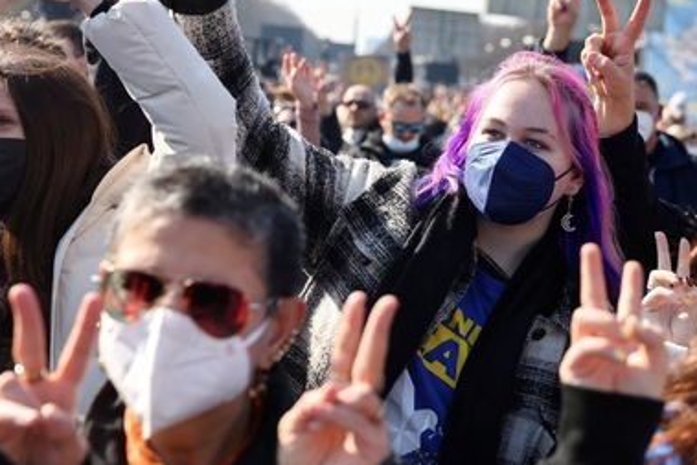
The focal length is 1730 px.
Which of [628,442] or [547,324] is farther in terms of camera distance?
[547,324]

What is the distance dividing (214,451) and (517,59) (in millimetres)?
1734

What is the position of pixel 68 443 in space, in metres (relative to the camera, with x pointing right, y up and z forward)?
(-0.39, -0.30, 2.46)

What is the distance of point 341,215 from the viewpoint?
4.03 metres

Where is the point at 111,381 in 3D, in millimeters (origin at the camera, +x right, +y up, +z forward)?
(-379, -238, 2786)

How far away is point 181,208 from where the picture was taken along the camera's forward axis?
105 inches

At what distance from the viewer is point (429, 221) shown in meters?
3.87

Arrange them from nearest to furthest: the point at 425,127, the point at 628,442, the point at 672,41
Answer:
the point at 628,442, the point at 425,127, the point at 672,41

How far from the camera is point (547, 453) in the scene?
11.8 ft

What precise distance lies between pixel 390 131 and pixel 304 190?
7262 mm

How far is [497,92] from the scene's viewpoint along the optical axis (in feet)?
13.2

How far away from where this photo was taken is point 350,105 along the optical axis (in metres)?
13.6

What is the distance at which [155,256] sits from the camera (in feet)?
8.63

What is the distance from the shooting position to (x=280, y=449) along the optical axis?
8.14 feet

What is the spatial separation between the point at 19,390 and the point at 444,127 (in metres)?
9.92

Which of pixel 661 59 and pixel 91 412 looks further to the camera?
pixel 661 59

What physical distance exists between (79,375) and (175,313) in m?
0.17

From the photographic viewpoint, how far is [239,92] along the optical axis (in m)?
4.14

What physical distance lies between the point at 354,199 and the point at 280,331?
1358 millimetres

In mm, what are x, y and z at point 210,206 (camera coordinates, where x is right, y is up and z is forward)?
(-212, 40, 2673)

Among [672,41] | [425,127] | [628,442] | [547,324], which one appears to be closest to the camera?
[628,442]

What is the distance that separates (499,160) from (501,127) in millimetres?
111
